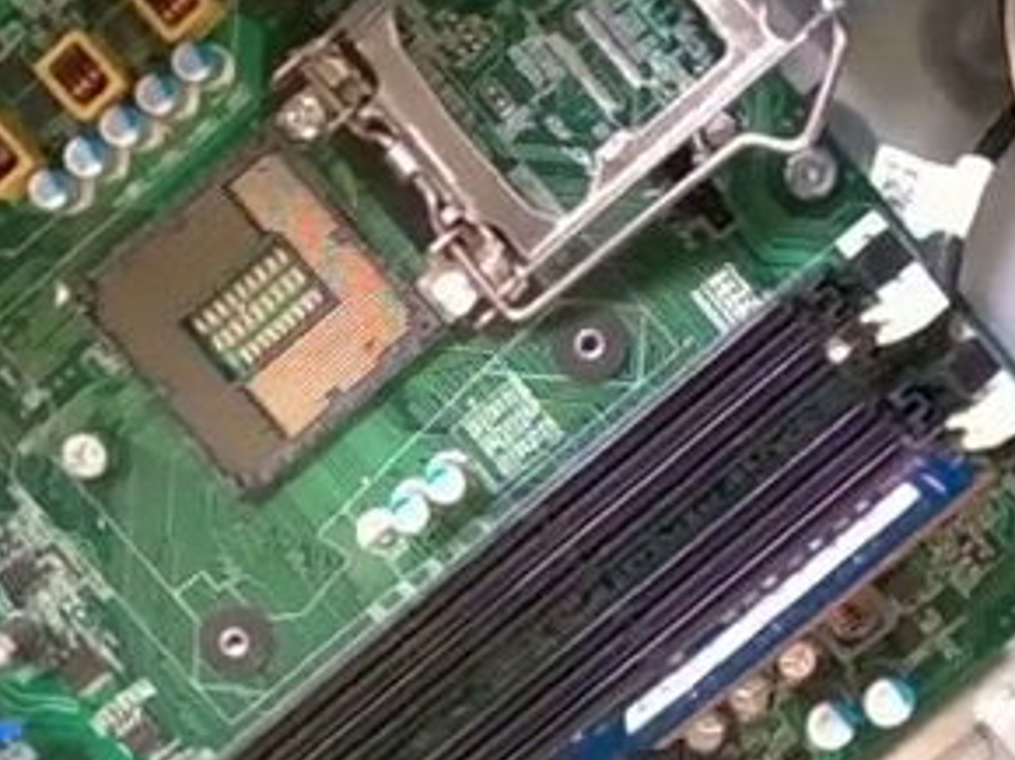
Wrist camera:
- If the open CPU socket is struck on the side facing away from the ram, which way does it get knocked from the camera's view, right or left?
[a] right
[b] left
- a
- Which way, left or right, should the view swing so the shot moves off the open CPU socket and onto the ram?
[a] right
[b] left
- a
